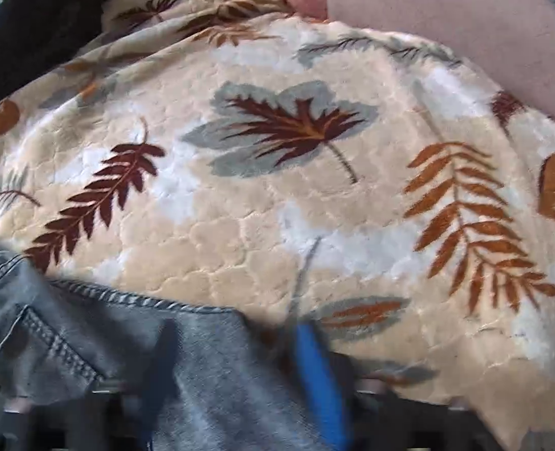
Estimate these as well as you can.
How far from the camera would you say the surface at [182, 248] is? (in centimeters) Answer: 20.1 cm
Which has the larger depth value, the surface at [107, 414] or the surface at [414, 277]? Answer: The surface at [414, 277]
Distance of the surface at [299, 37] from the lens? (in centimeters) Answer: 33.8 cm
